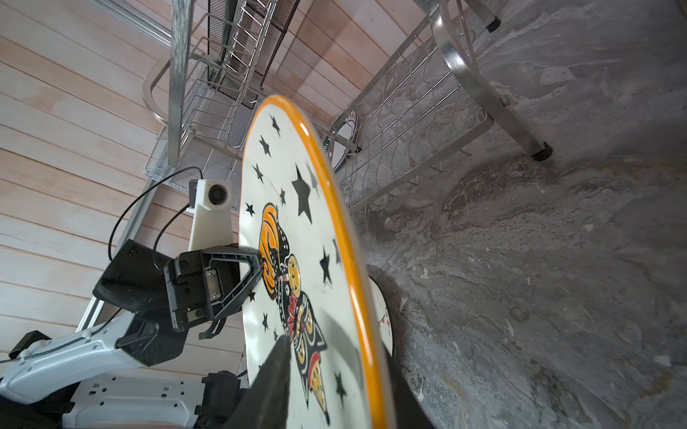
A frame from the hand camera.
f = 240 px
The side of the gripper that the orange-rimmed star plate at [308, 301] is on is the left.
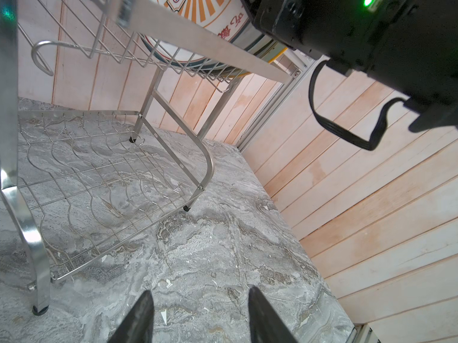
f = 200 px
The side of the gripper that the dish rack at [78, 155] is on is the left.
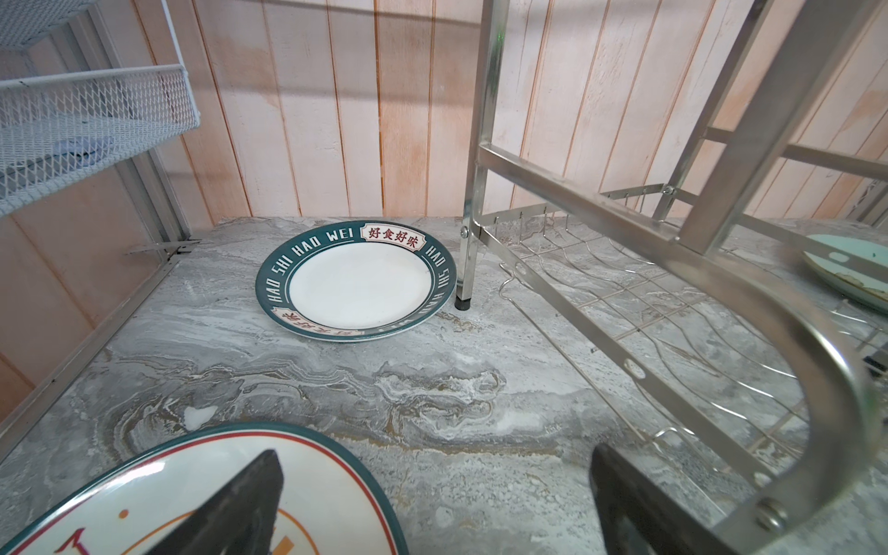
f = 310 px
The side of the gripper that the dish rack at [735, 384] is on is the right.
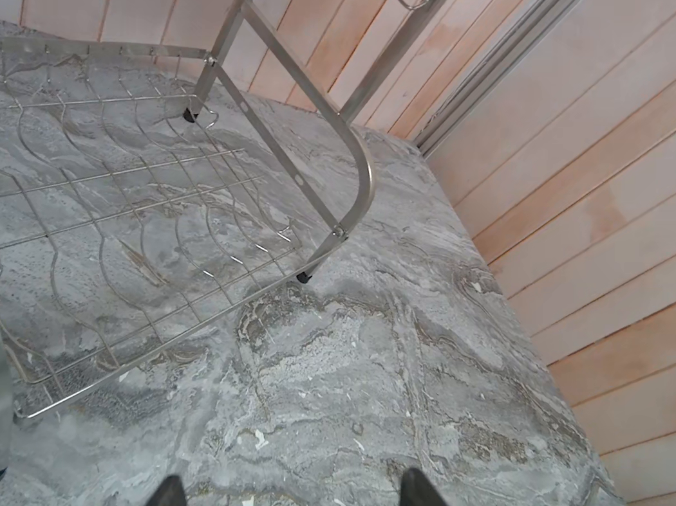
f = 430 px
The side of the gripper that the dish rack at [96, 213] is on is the left.
